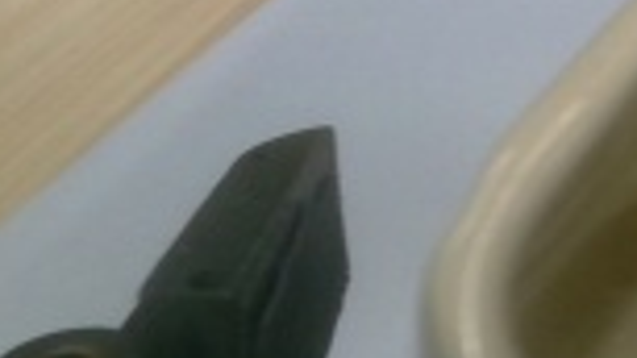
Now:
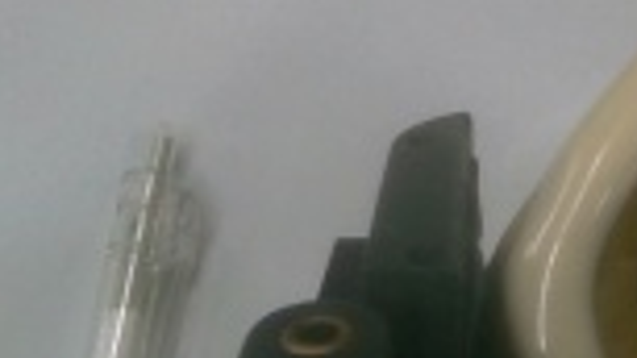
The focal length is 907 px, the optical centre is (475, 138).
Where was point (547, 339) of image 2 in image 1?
moved
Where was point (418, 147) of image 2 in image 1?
on the gripper
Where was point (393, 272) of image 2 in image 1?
on the gripper
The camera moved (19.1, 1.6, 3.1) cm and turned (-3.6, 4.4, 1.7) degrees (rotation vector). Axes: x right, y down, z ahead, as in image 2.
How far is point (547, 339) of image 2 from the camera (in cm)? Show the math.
Same point in image 1: it moved, so can't triangulate
Estimated depth ≈ 6.6 cm
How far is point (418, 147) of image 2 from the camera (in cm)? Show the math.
Same point in image 1: it moves with the camera, so can't triangulate
Estimated depth ≈ 10.3 cm
